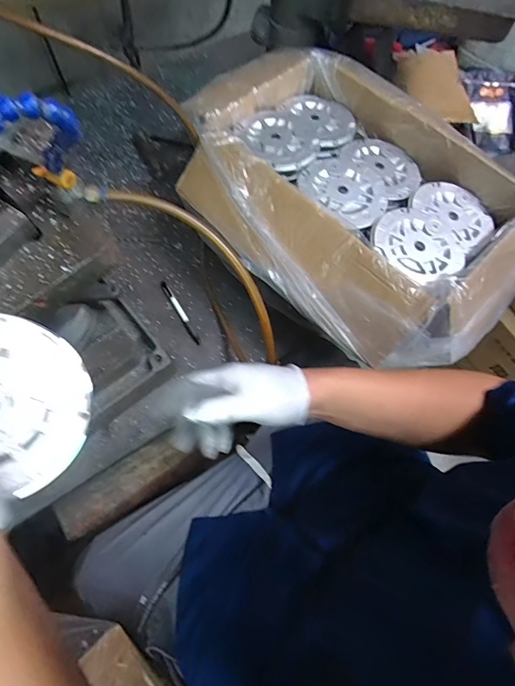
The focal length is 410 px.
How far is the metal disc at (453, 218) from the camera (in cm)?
63.3
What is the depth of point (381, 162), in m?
0.665
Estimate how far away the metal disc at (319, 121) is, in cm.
70.1
